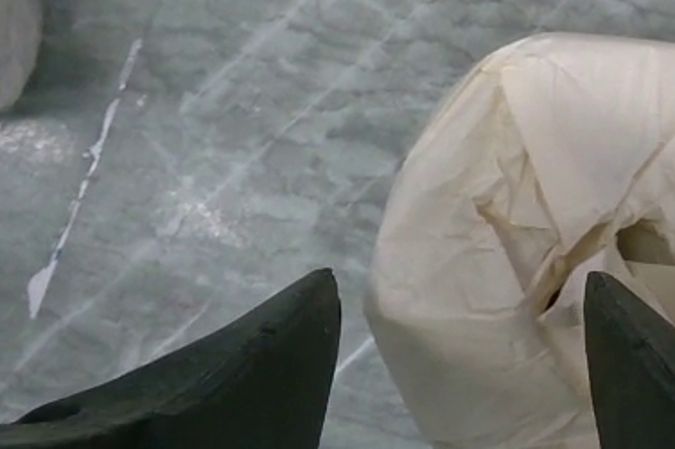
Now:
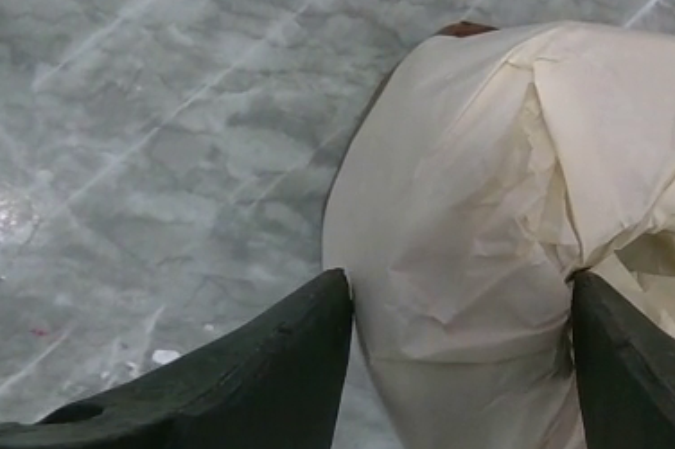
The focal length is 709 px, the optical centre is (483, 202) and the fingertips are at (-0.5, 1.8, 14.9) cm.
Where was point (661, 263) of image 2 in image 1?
[658, 254]
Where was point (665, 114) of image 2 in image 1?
[629, 113]
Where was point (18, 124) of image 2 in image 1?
[170, 140]
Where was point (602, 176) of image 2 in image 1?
[571, 167]
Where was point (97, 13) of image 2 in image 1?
[226, 51]
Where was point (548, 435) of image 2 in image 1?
[529, 408]
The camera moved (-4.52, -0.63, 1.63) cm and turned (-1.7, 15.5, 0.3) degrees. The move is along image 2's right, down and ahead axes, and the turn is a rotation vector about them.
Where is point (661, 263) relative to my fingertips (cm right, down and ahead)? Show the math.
Match in image 1: (658, 254)
Lens distortion: small
Corrected for the turn = (658, 254) rotated by (1.7, -15.5, -0.3) degrees = (463, 231)
Disparity in x = 463 - 661 = -198 px
Pixels from centre = 463 - 483 = -20 px
Depth = (focal length × move right - pixels from centre × move ahead) / disparity = (709 × (-4.52) - (-20) × 1.63) / (-198) = (-3204.68 - (-32.6)) / (-198) = -3172.08 / (-198) = 16.0 cm
Right of the camera = (x - centre x) × depth / focal length = (661 - 483) × 16.0 / 709 = 4.0 cm
Down from the camera = (y - centre y) × depth / focal length = (263 - 202) × 16.0 / 709 = 1.4 cm
From the fingertips = (right, down, depth) - fingertips = (4.0, 1.4, 16.0) - (-0.5, 1.8, 14.9) = (4.5, -0.4, 1.1) cm
Is that point where the fingertips would close? maybe
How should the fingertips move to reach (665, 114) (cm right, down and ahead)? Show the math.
Match in image 1: (629, 113)
Lens distortion: small
Corrected for the turn = (629, 113) rotated by (1.7, -15.5, -0.3) degrees = (435, 93)
Disparity in x = 435 - 665 = -230 px
Pixels from centre = 435 - 483 = -48 px
Depth = (focal length × move right - pixels from centre × move ahead) / disparity = (709 × (-4.52) - (-48) × 1.63) / (-230) = (-3204.68 - (-78.24)) / (-230) = -3126.44 / (-230) = 13.6 cm
Right of the camera = (x - centre x) × depth / focal length = (665 - 483) × 13.6 / 709 = 3.5 cm
Down from the camera = (y - centre y) × depth / focal length = (114 - 202) × 13.6 / 709 = -1.7 cm
From the fingertips = (right, down, depth) - fingertips = (3.5, -1.7, 13.6) - (-0.5, 1.8, 14.9) = (4.0, -3.5, -1.3) cm
Is that point where the fingertips would close? no
